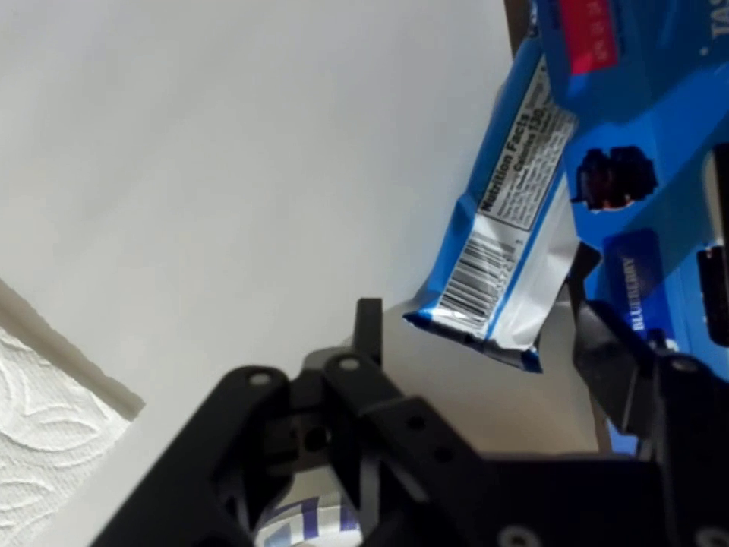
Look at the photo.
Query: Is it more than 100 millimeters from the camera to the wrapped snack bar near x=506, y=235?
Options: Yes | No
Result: Yes
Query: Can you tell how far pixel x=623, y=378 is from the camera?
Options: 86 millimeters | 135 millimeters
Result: 135 millimeters
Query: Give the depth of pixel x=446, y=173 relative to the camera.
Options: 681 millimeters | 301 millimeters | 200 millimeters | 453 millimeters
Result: 200 millimeters
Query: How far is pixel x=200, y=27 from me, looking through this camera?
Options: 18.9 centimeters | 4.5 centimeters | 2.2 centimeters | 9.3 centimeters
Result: 18.9 centimeters
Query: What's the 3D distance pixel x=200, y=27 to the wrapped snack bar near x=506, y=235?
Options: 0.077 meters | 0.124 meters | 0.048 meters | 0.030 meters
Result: 0.124 meters
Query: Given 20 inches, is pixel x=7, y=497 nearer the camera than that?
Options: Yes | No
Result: Yes
